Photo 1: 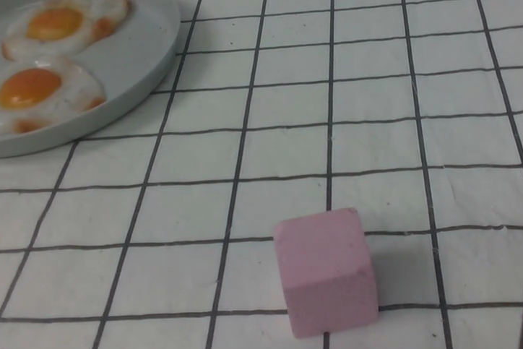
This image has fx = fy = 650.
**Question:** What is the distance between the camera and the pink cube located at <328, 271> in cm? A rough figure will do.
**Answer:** 24 cm.

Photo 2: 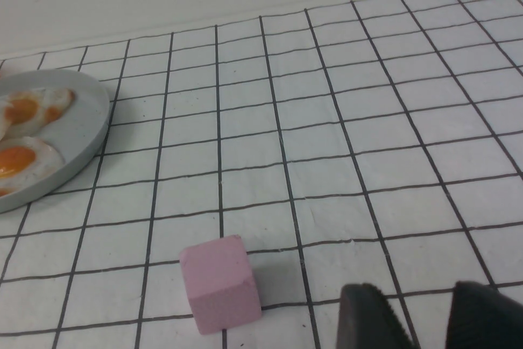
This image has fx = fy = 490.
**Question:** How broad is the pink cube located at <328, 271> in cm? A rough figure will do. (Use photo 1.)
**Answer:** 3 cm.

